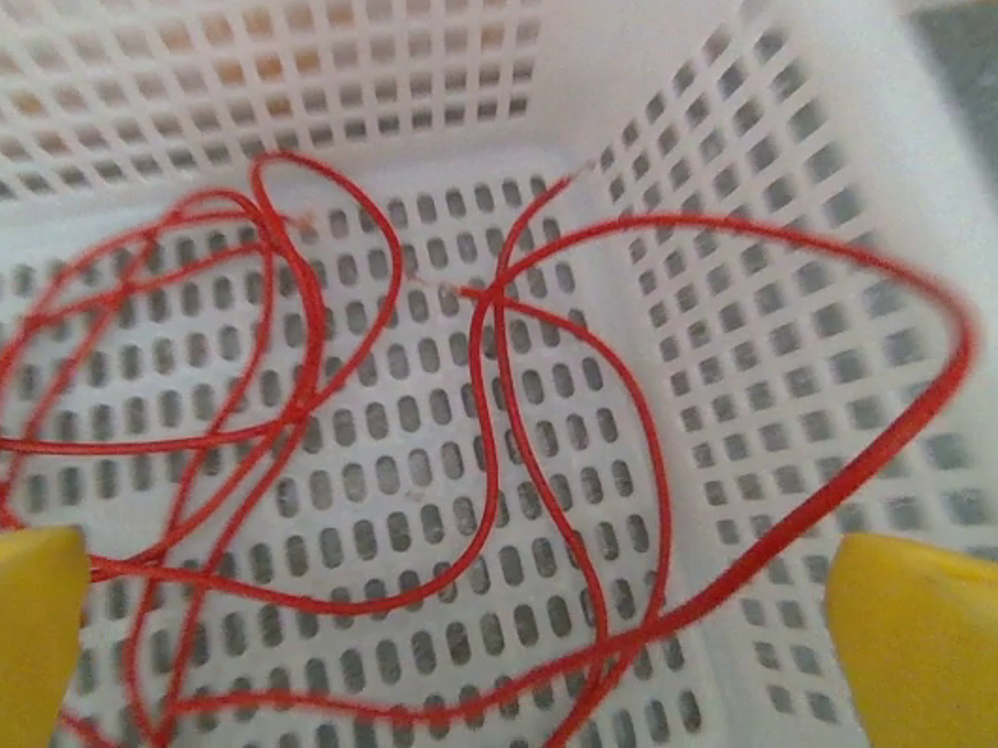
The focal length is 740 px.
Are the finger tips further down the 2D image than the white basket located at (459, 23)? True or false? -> True.
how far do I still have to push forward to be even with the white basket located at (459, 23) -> That'd be 149 millimetres.
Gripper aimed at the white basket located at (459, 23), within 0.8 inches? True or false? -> False.
